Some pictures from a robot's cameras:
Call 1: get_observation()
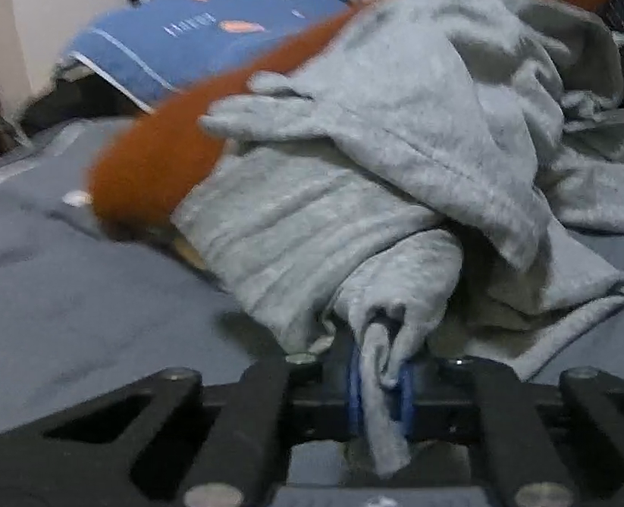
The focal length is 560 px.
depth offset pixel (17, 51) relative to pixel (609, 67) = 116.0 cm
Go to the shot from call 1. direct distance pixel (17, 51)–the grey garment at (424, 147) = 167.3 cm
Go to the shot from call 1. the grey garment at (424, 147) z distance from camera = 16.4 cm
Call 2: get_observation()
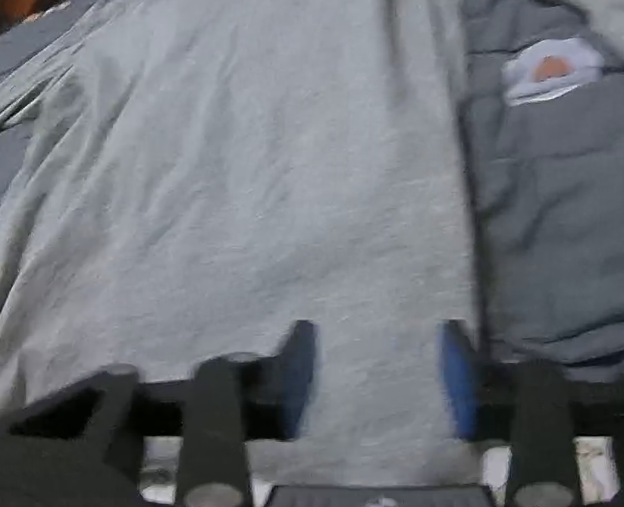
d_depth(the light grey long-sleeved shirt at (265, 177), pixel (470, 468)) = 11.6 cm
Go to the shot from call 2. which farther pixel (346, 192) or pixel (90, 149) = pixel (90, 149)
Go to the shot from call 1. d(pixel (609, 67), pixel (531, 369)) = 20.3 cm
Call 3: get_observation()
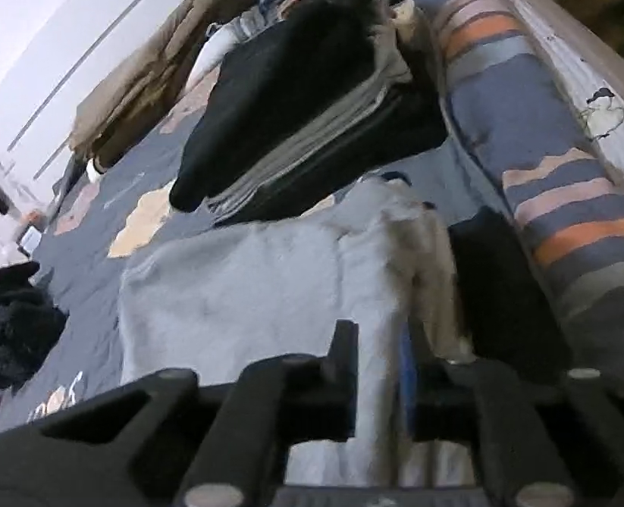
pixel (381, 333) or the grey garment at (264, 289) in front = pixel (381, 333)
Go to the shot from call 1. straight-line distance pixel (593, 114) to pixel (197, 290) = 23.1 cm
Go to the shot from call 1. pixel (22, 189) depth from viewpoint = 35.0 cm
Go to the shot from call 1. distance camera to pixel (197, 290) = 25.5 cm
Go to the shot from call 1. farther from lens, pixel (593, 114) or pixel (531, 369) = pixel (593, 114)
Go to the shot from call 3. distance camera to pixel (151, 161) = 129.8 cm
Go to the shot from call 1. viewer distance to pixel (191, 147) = 26.2 cm
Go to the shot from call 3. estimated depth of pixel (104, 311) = 86.9 cm
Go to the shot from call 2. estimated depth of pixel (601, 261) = 24.8 cm
